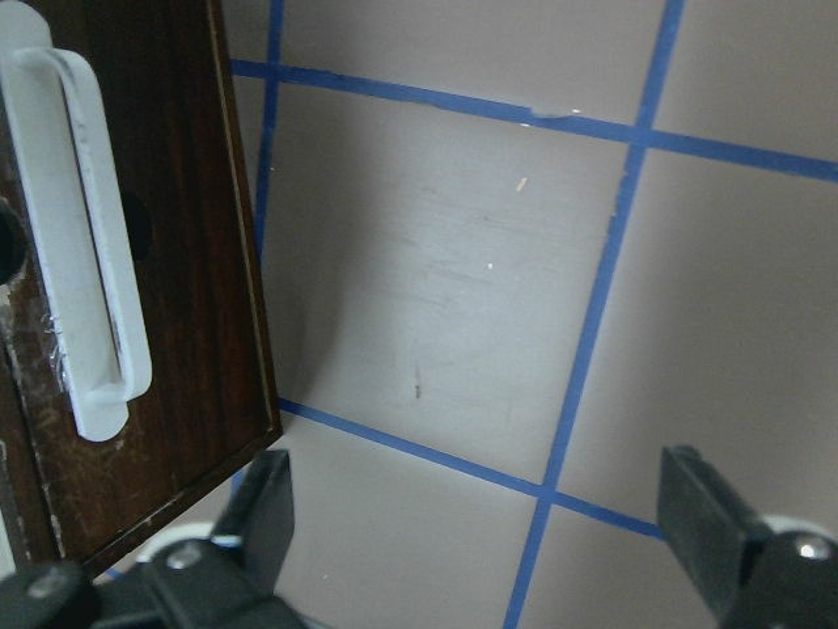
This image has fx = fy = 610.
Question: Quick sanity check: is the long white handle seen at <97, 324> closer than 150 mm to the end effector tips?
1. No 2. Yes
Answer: 1. No

